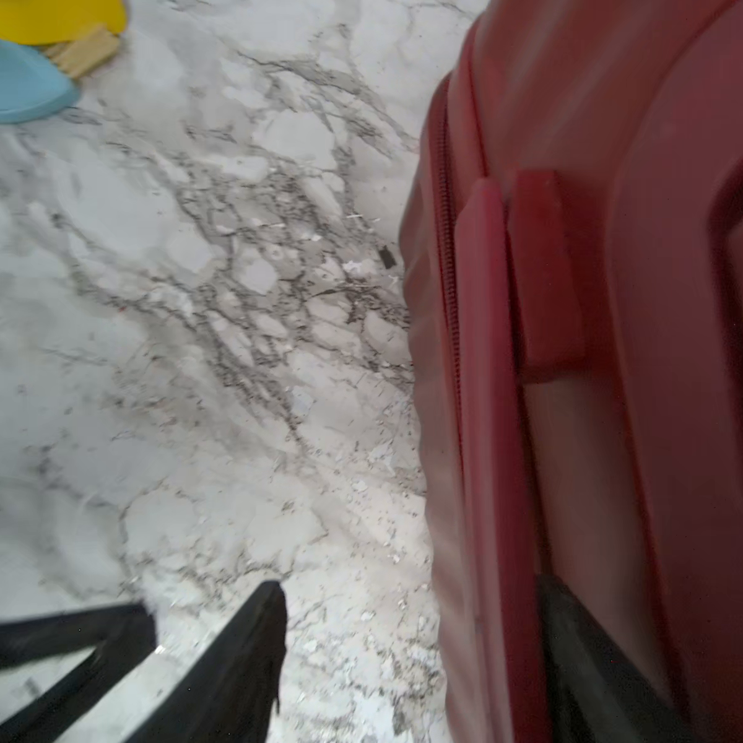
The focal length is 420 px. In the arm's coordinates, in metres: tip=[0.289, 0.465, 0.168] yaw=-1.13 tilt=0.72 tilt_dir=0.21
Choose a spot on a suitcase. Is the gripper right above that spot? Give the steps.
Suitcase: at (693, 241)
Spot straight below the gripper: (344, 527)
Gap right in the image ≈ 0.045 m
Gap up in the image ≈ 0.066 m
Image right, in the arm's axes = (cos(yaw), sin(yaw)) = (cos(-1.13), sin(-1.13)) = (0.427, -0.904)
Image up, in the arm's axes = (-sin(yaw), cos(yaw)) = (0.904, 0.427)
Move = gap right · image right + gap up · image up = 0.045 · (0.427, -0.904) + 0.066 · (0.904, 0.427) = (0.079, -0.012) m
Target = tip + move = (0.289, 0.465) + (0.079, -0.012) = (0.368, 0.453) m
Length of the move = √(0.079² + (-0.012)²) = 0.080 m
Lined up (within 0.02 m)? 0.080 ≥ 0.02, so no
